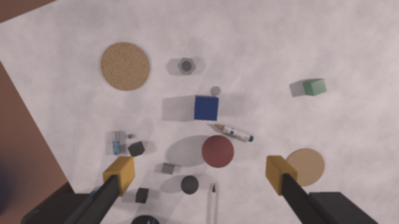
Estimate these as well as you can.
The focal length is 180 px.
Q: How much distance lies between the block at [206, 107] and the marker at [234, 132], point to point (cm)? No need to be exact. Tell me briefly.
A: Just about 9 cm.
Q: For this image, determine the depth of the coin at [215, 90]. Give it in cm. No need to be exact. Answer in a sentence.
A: It's roughly 38 cm from the lens.
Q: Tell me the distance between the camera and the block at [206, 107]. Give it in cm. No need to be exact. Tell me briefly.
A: 34 cm or so.
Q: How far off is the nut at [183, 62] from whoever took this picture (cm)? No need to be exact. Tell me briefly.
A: Around 35 cm.
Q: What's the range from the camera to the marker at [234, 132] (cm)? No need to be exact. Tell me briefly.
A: Maybe 38 cm.
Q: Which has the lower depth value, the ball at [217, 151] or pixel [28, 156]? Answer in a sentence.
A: The ball at [217, 151] is nearer.
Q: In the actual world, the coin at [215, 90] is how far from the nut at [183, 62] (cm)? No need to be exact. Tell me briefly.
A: 9 cm or so.
